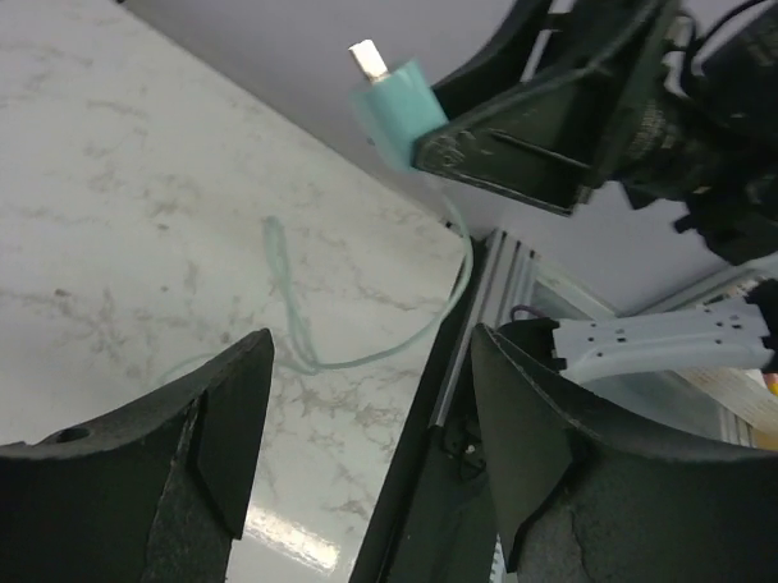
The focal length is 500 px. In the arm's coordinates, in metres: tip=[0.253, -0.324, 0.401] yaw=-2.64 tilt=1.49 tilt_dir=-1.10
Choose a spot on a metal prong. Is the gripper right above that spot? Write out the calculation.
Metal prong: at (364, 51)
Spot straight below the gripper: (196, 527)
Gap right in the picture: about -0.009 m (measured in the arm's xy plane; from this camera angle, the point appears right of the landing spot)
Gap up in the picture: about 0.129 m
Picture right, in the arm's axes = (cos(yaw), sin(yaw)) = (cos(-2.64), sin(-2.64)) = (-0.877, -0.481)
Picture up, in the arm's axes = (-sin(yaw), cos(yaw)) = (0.481, -0.877)
Move = gap right * picture right + gap up * picture up = -0.009 * (-0.877, -0.481) + 0.129 * (0.481, -0.877) = (0.070, -0.109) m
New position = tip + move = (0.253, -0.324) + (0.070, -0.109) = (0.323, -0.433) m
Distance to move = sqrt(0.070^2 + (-0.109)^2) = 0.130 m
Lined up (within 0.02 m)? 0.130 >= 0.02, so no
